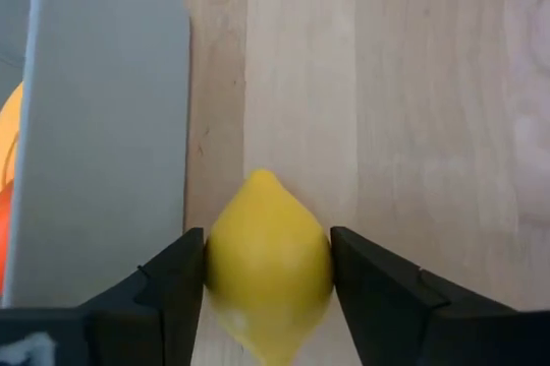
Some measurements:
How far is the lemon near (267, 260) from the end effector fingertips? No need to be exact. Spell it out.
twenty-two millimetres

